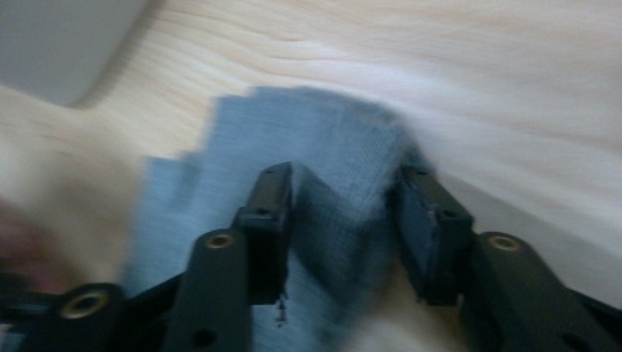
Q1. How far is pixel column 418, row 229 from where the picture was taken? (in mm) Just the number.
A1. 77

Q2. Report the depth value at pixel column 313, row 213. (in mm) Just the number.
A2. 97

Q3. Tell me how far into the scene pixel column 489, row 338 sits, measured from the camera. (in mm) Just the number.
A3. 61

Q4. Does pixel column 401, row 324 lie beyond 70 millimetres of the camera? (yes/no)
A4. Yes

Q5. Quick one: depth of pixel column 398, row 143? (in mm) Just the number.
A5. 93

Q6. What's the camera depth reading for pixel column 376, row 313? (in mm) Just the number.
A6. 93

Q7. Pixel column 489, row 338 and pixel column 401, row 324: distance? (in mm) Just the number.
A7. 43

